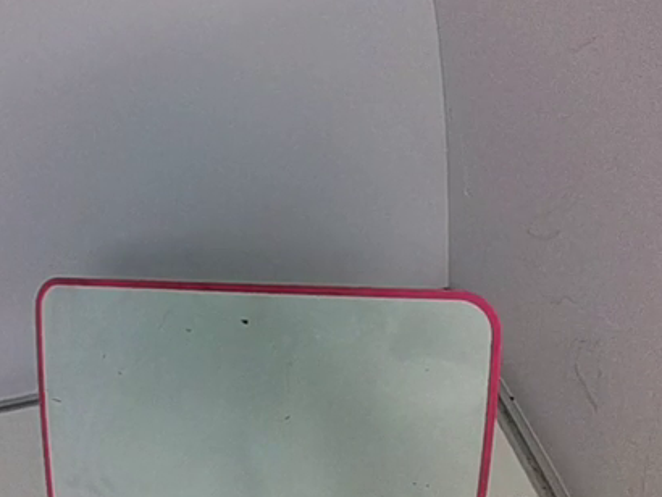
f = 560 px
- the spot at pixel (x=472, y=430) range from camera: 31.7 cm
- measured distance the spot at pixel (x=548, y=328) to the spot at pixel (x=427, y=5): 34.3 cm
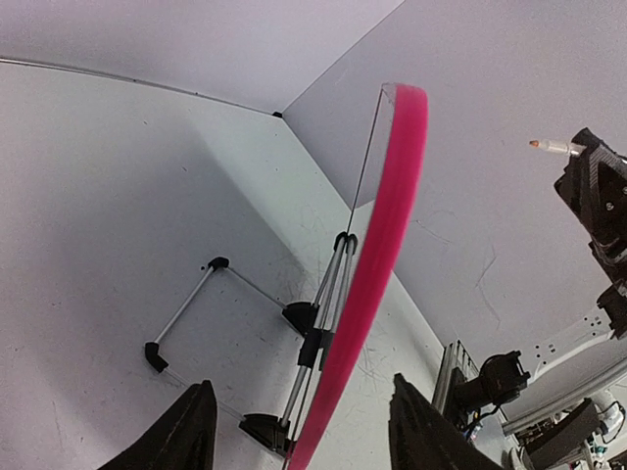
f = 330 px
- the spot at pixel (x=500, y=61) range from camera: 60.9 cm
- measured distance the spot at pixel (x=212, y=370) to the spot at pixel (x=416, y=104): 28.5 cm
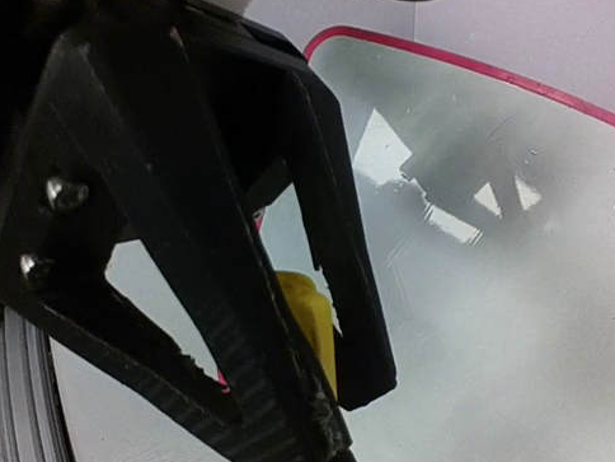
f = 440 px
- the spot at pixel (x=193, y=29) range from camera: 8.2 cm
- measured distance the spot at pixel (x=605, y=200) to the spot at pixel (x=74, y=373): 45.1 cm
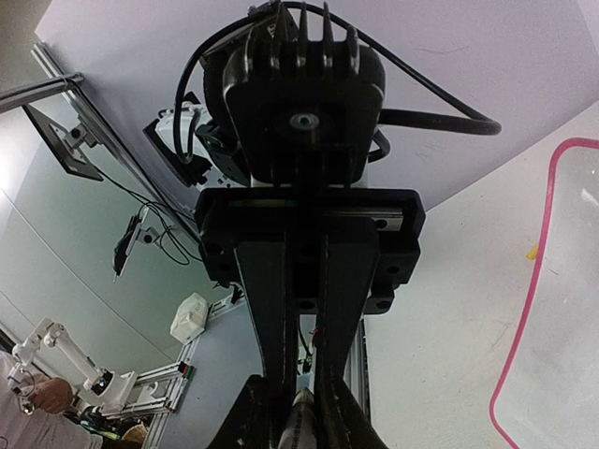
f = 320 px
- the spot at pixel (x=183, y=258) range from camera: 85.8 cm
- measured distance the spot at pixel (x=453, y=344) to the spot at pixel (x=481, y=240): 20.1 cm
